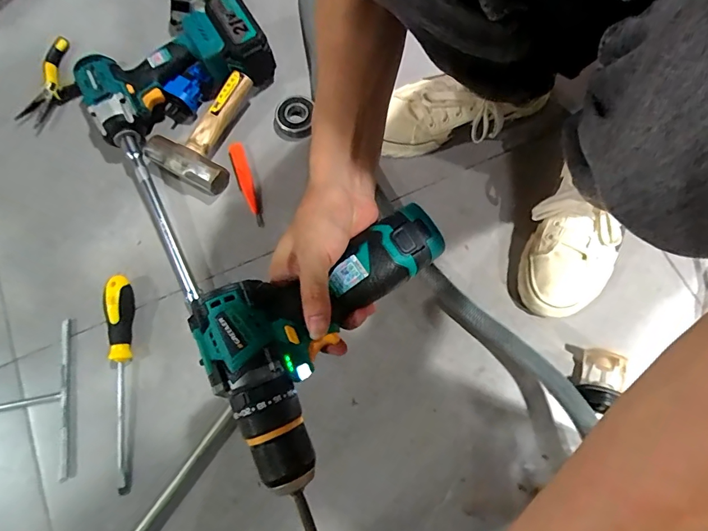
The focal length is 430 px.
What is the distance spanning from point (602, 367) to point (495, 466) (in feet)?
0.541

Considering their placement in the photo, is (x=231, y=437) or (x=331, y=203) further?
(x=231, y=437)

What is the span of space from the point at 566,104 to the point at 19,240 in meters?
0.781

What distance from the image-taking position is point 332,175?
32.6 centimetres

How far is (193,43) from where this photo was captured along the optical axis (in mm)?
577

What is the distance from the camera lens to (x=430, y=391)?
50.5cm

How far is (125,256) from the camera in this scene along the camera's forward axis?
22.32 inches

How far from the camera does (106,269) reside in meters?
0.555

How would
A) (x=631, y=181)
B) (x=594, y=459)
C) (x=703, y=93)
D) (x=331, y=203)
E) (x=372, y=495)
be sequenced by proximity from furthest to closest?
1. (x=372, y=495)
2. (x=331, y=203)
3. (x=594, y=459)
4. (x=631, y=181)
5. (x=703, y=93)

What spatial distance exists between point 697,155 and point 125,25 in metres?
0.849

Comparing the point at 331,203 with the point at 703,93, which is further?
the point at 331,203

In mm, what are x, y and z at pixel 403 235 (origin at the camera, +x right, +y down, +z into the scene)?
(38, -23, 329)

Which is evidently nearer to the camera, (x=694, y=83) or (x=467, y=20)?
(x=694, y=83)

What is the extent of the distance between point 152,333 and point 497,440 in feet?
1.418

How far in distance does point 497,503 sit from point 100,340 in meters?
0.509

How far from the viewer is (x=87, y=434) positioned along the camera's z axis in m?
0.495

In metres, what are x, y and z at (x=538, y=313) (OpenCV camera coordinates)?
(0.224, 0.058, 0.515)

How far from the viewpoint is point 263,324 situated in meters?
0.313

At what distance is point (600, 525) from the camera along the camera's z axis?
234 millimetres

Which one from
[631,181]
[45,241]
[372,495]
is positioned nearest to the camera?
[631,181]

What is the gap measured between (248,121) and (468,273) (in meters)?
0.381

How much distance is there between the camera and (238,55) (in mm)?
562

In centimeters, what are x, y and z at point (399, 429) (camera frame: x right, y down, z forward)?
(5.3, 19.0, 49.5)
